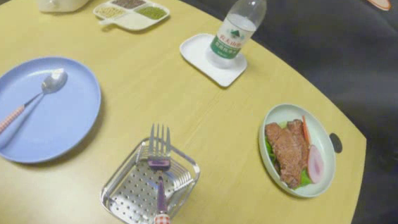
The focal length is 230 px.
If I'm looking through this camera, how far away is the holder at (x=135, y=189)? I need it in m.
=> 0.286 metres.
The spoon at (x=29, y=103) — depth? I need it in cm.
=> 31.5 centimetres.
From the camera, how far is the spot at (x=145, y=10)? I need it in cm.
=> 52.4 centimetres.
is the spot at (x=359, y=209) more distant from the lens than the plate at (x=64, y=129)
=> Yes.
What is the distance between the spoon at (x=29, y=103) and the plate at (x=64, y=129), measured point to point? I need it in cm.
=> 9.3 centimetres.
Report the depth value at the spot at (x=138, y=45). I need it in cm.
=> 46.9 centimetres.
